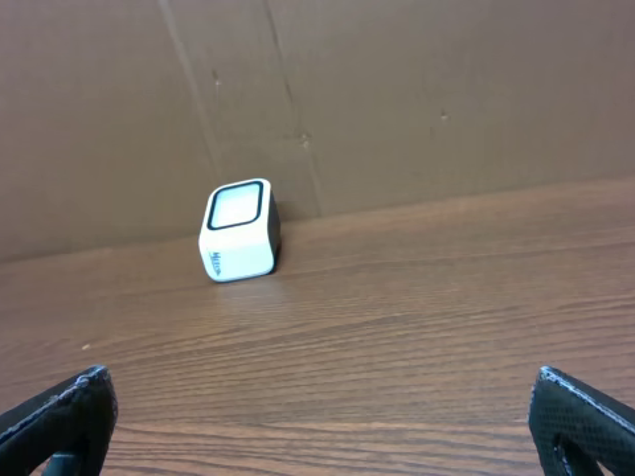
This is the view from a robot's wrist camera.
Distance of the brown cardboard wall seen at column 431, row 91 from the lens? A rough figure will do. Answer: Around 55 cm
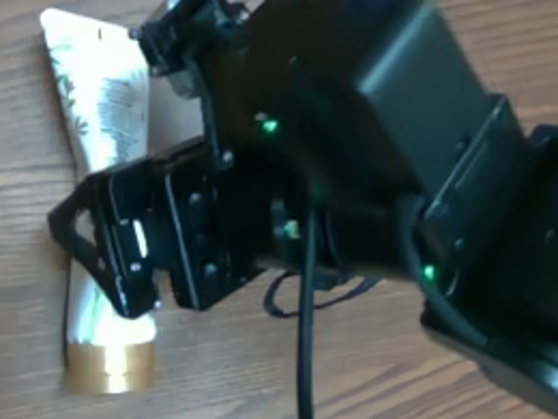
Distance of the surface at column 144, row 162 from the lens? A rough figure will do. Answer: Around 29 cm
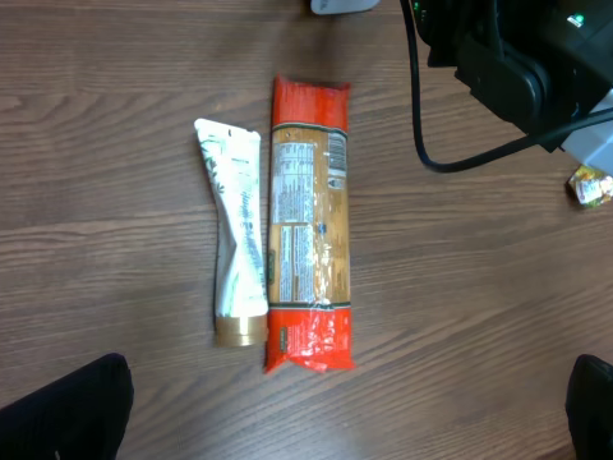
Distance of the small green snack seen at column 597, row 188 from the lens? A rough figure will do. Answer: Around 50 cm
